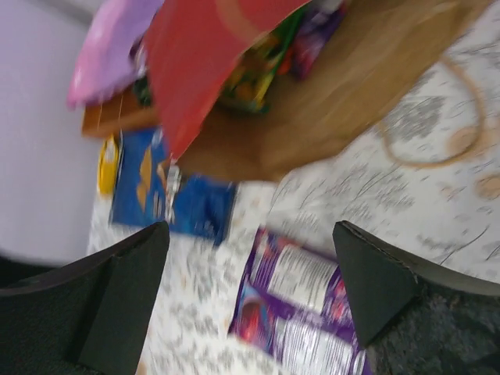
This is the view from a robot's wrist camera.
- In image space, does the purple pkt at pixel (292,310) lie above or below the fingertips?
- Below
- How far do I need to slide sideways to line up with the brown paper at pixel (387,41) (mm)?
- Right: 134 millimeters
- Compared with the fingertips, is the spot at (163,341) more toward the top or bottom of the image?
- Bottom
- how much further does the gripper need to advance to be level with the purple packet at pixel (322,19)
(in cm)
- 27.7 centimeters
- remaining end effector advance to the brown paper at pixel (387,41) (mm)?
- 227 millimeters
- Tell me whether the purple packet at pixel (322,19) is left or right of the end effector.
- Right
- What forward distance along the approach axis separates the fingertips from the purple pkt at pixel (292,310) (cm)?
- 1.9 centimeters
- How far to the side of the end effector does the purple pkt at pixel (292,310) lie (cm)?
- Right: 3.9 centimeters
